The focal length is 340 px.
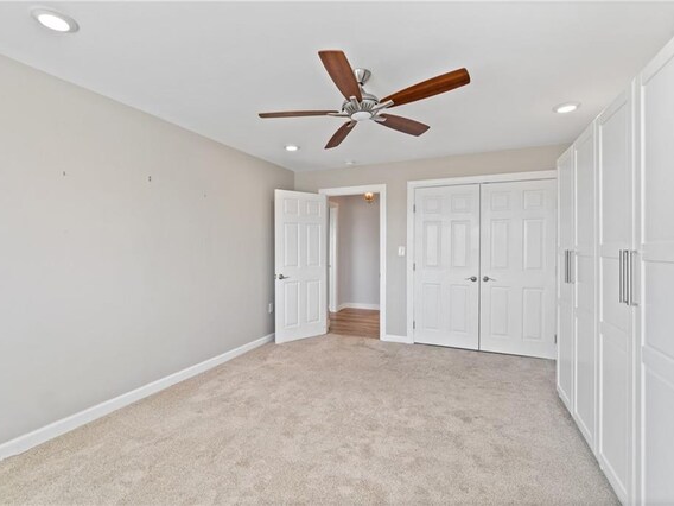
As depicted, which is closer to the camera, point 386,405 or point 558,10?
point 558,10

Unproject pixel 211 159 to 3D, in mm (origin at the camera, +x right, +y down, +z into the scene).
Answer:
(-1329, -985, 3527)

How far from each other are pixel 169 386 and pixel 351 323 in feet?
10.4

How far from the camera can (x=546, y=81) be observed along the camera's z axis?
7.79 feet

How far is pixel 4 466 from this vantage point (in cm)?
188

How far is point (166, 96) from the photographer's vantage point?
254 cm

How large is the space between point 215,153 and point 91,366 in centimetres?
227

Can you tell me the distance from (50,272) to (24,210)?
42cm

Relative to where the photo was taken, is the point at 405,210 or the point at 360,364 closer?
the point at 360,364

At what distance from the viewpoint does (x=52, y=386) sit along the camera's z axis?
86.4 inches

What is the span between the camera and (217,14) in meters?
1.65

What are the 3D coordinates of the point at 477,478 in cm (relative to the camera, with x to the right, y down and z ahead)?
(75, 121, 182)

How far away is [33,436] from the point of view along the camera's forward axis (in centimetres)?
208

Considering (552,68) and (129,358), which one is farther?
(129,358)

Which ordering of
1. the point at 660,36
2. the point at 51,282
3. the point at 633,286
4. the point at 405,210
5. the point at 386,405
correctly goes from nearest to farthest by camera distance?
the point at 633,286
the point at 660,36
the point at 51,282
the point at 386,405
the point at 405,210

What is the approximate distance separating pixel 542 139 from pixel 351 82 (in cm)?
286

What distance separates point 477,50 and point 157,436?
3.14m

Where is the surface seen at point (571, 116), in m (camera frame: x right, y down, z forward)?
(2.09, -1.21, 3.03)

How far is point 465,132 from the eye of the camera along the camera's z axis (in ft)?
11.1

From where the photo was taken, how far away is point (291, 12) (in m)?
1.64

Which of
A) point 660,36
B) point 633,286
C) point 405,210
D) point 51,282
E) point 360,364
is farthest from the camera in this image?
point 405,210

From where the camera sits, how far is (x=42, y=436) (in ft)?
6.96

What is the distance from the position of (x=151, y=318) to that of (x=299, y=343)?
1.95m
